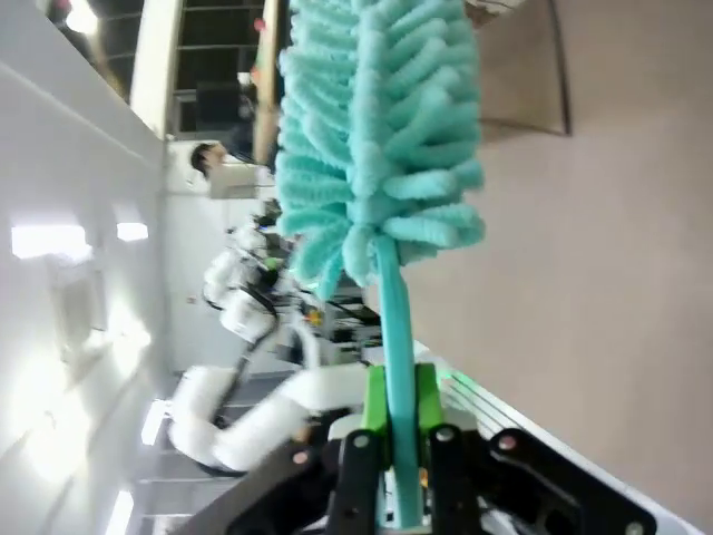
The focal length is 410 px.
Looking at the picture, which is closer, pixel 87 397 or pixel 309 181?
pixel 309 181

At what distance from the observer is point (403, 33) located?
0.136 m

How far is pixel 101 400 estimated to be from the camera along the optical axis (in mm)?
2934

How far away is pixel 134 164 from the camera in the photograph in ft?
13.537

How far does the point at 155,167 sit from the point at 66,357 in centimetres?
353.1

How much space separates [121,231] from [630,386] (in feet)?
14.387

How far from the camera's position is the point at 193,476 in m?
3.771

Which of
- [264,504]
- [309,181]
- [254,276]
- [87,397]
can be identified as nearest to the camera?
[264,504]

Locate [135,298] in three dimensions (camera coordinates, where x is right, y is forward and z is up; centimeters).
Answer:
(-241.3, 415.8, -22.1)

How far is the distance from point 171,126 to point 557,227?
19.460 ft

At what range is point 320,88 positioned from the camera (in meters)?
0.142

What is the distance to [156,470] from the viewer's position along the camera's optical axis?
3.716m

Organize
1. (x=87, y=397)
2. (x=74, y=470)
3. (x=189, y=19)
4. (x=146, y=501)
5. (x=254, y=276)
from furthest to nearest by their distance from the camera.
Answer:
1. (x=189, y=19)
2. (x=146, y=501)
3. (x=87, y=397)
4. (x=74, y=470)
5. (x=254, y=276)

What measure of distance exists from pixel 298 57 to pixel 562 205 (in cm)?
39.4

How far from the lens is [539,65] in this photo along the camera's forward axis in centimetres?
42.4

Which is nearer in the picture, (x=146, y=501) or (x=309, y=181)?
(x=309, y=181)

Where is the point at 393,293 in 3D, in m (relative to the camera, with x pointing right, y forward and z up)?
(0.015, 0.134, -0.005)

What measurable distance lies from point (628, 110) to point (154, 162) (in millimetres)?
5786

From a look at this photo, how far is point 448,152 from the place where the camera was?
0.459ft

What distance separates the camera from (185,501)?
3.340 m

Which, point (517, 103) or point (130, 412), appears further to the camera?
point (130, 412)

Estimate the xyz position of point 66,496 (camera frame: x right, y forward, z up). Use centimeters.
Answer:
(-187.6, 193.6, -144.6)

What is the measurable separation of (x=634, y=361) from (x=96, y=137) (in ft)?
12.682
